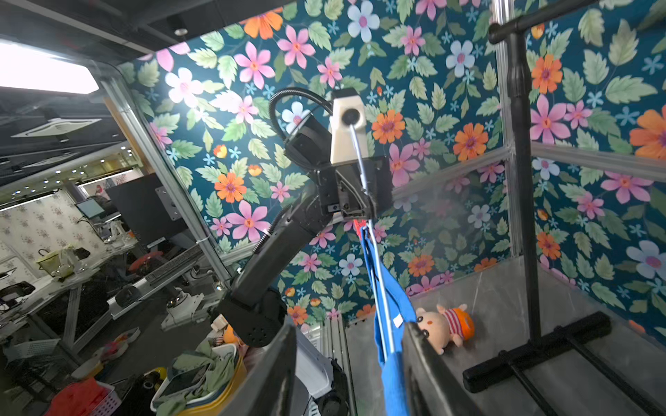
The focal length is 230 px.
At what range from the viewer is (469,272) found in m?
0.925

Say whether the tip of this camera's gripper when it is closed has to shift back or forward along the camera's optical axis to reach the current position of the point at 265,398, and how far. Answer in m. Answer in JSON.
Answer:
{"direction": "back", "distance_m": 0.028}

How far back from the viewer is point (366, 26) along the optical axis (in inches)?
24.30

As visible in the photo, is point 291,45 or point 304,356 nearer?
point 304,356

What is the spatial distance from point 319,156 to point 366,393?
2.087 ft

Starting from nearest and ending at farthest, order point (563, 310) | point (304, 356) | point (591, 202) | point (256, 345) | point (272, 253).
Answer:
point (272, 253) < point (256, 345) < point (304, 356) < point (591, 202) < point (563, 310)

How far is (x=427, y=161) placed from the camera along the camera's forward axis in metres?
0.754

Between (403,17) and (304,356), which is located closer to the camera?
(304,356)

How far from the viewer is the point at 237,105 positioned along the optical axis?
0.643 m

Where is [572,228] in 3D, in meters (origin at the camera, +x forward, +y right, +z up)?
(0.656, 0.643, -0.069)

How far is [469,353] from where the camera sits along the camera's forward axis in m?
0.636

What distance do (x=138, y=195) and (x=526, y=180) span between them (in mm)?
1031

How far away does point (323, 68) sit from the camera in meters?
0.638

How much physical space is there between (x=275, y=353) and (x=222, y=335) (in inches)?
39.51

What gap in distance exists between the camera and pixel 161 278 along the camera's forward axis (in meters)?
0.864

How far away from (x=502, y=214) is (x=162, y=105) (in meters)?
1.127

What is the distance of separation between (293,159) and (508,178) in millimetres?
765

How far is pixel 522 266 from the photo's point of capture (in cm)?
81.4

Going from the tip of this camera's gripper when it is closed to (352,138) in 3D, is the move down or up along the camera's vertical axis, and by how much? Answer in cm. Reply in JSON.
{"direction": "up", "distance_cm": 12.3}

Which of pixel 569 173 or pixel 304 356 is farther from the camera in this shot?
pixel 569 173

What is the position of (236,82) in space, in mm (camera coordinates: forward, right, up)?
(625, -289, 301)

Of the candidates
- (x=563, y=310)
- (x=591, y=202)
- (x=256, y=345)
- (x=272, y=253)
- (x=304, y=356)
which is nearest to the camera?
(x=272, y=253)

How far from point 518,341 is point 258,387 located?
2.605 ft

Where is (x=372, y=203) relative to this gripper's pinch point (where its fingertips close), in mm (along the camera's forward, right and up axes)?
(162, 31, 50)

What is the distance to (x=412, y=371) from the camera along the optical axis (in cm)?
7.2

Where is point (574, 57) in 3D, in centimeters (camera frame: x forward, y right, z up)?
(51.3, 50.8, 30.0)

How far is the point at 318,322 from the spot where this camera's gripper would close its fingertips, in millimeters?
917
